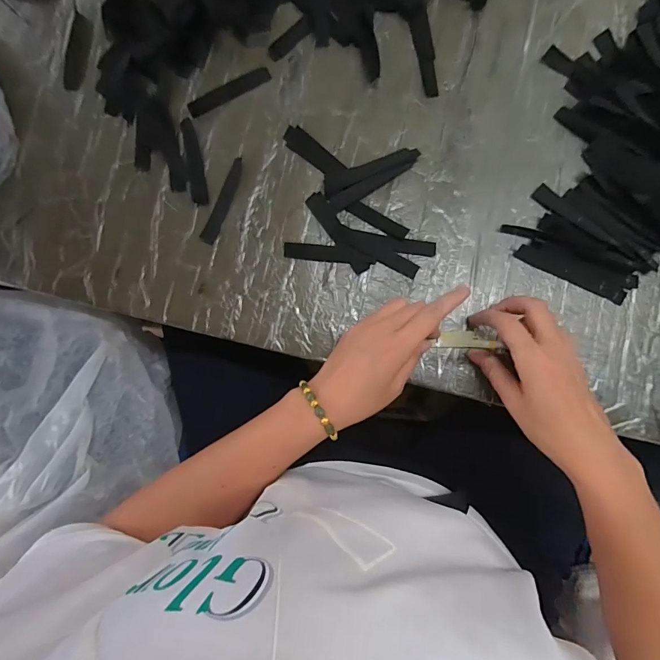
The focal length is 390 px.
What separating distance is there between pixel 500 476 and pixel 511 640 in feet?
0.82

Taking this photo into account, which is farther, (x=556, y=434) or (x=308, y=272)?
(x=308, y=272)

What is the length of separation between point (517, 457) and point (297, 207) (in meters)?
0.35

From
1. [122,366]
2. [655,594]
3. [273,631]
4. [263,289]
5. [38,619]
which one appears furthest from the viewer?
[122,366]

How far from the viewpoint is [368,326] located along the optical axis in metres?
0.34

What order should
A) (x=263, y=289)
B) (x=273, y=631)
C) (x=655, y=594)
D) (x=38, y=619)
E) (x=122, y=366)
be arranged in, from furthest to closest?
(x=122, y=366)
(x=263, y=289)
(x=655, y=594)
(x=38, y=619)
(x=273, y=631)

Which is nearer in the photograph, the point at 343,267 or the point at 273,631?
the point at 273,631

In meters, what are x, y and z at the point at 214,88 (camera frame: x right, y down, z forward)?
(-0.124, -0.258, 0.416)

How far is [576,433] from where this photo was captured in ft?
0.98

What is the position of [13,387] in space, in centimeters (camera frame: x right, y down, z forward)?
(-34.2, 6.1, 42.0)

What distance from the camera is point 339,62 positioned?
411 millimetres

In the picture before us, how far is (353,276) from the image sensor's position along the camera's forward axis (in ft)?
1.28

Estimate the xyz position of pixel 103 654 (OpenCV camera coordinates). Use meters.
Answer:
(-0.092, 0.131, 0.160)

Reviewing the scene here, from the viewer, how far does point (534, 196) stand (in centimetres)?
38.7

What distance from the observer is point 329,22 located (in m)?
0.41

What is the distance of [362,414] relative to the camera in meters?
0.33

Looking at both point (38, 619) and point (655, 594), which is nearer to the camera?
point (38, 619)

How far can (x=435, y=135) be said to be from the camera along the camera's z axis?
0.40m

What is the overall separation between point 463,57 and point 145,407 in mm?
496

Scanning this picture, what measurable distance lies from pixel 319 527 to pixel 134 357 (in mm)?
315

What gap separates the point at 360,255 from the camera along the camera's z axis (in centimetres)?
39.3

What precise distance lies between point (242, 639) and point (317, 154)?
15.31 inches
